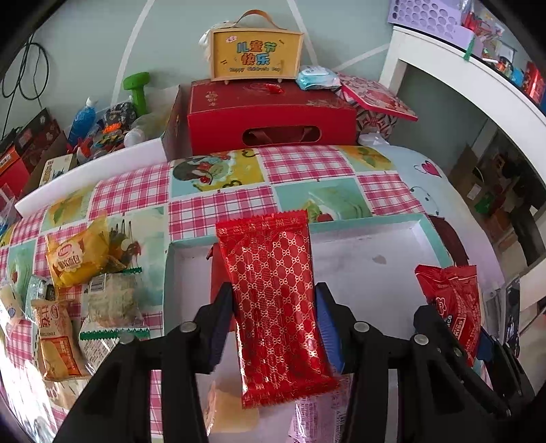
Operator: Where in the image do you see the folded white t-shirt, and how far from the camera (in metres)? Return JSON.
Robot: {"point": null, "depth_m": null}
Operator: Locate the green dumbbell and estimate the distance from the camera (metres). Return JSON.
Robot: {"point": [136, 91], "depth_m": 0.341}
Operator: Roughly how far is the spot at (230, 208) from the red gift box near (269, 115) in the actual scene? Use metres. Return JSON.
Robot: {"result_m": 0.208}
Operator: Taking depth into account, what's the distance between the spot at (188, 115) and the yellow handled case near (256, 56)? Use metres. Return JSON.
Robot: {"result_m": 0.226}
